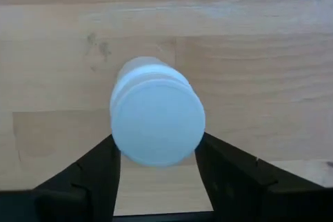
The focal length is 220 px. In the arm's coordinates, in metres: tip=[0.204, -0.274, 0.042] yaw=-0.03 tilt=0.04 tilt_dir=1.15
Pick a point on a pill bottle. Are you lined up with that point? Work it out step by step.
Pill bottle: pixel (158, 119)
Going straight down, the gripper lands at: (156, 138)
Gap right in the picture ≈ -0.002 m
Gap up in the picture ≈ 0.018 m
Picture right, in the arm's axes = (cos(yaw), sin(yaw)) = (cos(-0.03), sin(-0.03)) = (1.000, -0.030)
Picture up, in the arm's axes = (-sin(yaw), cos(yaw)) = (0.030, 1.000)
Move = gap right × picture right + gap up × picture up = -0.002 × (1.000, -0.030) + 0.018 × (0.030, 1.000) = (-0.001, 0.018) m
Target = tip + move = (0.204, -0.274) + (-0.001, 0.018) = (0.203, -0.256) m
Distance to move = √((-0.001)² + 0.018²) = 0.018 m
Lined up (within 0.02 m)? 0.018 < 0.02, so yes
